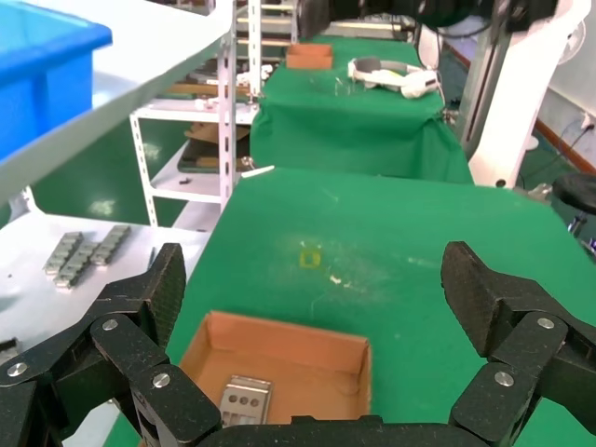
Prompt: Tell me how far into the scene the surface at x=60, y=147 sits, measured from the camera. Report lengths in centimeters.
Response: 27.6 cm

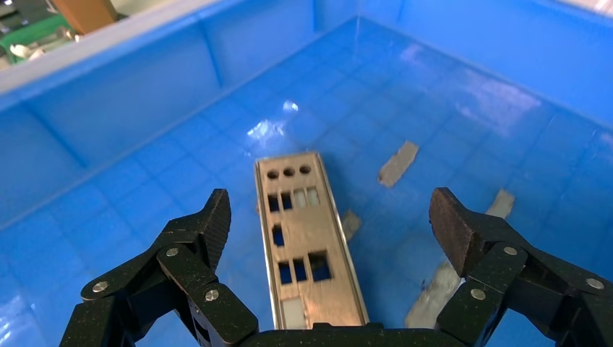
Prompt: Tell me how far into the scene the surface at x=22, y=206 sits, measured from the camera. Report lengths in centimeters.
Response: 22.8 cm

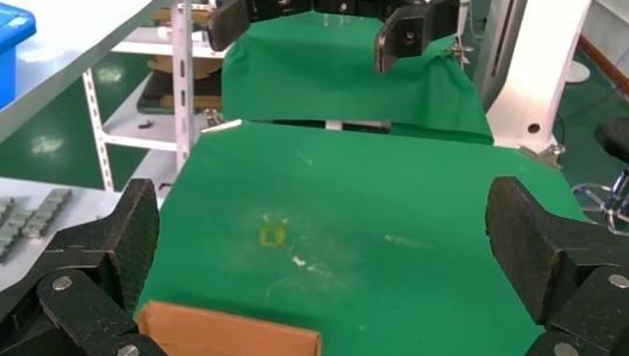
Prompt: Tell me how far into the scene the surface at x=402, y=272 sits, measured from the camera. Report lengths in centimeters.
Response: 65.5 cm

